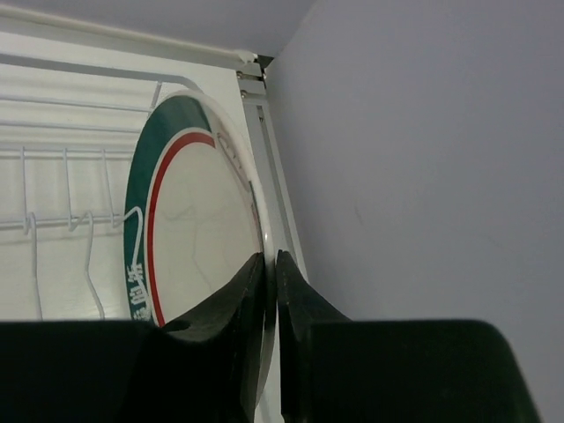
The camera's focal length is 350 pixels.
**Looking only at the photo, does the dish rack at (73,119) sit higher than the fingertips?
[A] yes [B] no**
A

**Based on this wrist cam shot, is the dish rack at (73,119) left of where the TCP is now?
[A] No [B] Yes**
B

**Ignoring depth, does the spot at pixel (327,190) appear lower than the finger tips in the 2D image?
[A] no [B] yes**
A

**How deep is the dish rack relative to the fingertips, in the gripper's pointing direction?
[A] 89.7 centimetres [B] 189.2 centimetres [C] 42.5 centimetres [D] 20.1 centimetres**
D

